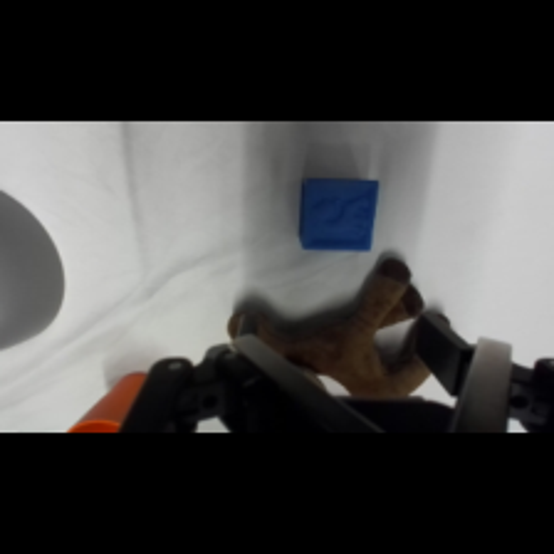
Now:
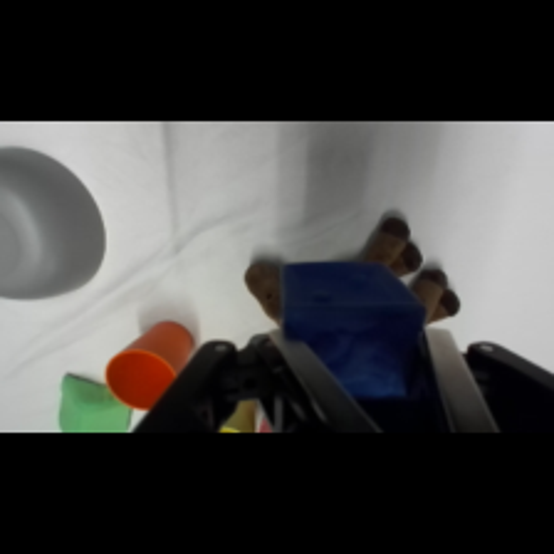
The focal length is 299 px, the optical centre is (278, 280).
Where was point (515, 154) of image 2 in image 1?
[520, 191]
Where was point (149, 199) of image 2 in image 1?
[116, 238]
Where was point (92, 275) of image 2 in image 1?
[50, 323]
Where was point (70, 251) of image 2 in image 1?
[19, 300]
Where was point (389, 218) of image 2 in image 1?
[387, 260]
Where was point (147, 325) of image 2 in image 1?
[114, 377]
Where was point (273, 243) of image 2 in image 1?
[258, 286]
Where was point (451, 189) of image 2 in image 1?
[453, 227]
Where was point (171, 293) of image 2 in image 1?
[143, 341]
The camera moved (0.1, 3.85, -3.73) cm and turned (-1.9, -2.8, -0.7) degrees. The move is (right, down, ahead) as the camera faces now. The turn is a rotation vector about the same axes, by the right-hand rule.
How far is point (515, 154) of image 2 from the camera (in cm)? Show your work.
Same point in image 1: (520, 191)
Lens distortion: small
Without the rotation = (520, 191) rotated by (1.9, 2.8, 0.7) degrees = (549, 179)
Shift in x = 549 − 515 = 34 px
Pixels from centre = 549 − 278 = 271 px
Depth = (focal length × move right − pixels from centre × move ahead) / shift = (299 × 0.1 − 271 × (-3.73)) / 34 = (29.9 − (-1010.83)) / 34 = 1040.73 / 34 = 30.6 cm
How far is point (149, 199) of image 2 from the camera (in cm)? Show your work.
Same point in image 1: (116, 238)
Lens distortion: small
Without the rotation = (116, 238) rotated by (1.9, 2.8, 0.7) degrees = (134, 227)
Shift in y = 227 − 199 = 28 px
Pixels from centre = 227 − 280 = -53 px
Depth = (focal length × move down − pixels from centre × move ahead) / shift = (299 × 3.85 − (-53) × (-3.73)) / 28 = (1151.15 − 197.69) / 28 = 953.46 / 28 = 34.1 cm
